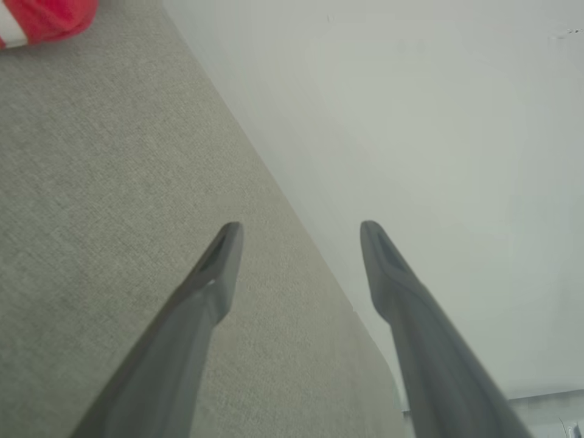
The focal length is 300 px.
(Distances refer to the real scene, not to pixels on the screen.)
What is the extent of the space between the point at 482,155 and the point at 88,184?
654 mm

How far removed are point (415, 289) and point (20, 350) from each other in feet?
0.564

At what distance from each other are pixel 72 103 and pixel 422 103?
53.9 cm

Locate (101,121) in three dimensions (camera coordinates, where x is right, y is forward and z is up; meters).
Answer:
(-0.131, 0.210, 0.068)

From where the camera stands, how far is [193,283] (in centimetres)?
8.3

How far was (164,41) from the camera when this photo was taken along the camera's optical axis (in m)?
0.318

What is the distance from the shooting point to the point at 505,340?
89.2 cm

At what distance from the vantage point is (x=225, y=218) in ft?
0.977

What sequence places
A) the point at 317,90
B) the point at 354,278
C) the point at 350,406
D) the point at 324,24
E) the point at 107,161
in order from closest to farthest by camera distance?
the point at 107,161
the point at 350,406
the point at 324,24
the point at 317,90
the point at 354,278

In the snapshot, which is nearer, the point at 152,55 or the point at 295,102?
the point at 152,55

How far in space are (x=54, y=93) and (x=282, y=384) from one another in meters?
0.291

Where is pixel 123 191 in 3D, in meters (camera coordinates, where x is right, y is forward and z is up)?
(-0.114, 0.208, 0.019)

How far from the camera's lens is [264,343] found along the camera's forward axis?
0.285m

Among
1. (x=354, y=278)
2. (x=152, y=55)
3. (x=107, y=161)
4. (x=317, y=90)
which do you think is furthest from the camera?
(x=354, y=278)

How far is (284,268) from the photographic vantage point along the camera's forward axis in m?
0.369

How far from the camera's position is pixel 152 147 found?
0.244m

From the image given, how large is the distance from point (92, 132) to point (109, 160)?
21mm

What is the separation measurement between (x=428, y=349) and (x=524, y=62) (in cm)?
63.8

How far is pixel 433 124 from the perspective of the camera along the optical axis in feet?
1.835

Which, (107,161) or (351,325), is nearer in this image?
(107,161)

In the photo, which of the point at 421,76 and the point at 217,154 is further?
the point at 421,76

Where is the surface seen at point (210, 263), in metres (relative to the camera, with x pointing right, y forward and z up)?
(-0.024, 0.090, -0.013)

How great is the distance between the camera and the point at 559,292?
0.757 metres
